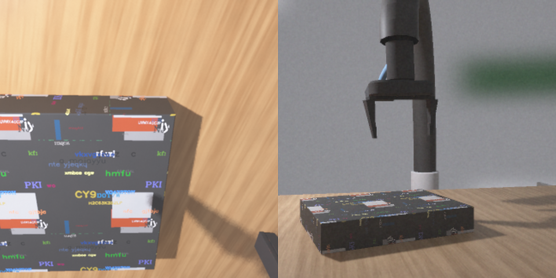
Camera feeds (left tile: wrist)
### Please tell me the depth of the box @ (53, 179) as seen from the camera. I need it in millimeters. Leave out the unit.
218

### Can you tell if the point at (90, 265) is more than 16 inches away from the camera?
no

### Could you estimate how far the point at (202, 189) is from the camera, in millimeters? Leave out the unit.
289

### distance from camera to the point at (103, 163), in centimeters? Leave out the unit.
21.5

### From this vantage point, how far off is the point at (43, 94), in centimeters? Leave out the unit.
22.2

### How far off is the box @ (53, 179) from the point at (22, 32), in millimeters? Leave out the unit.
115

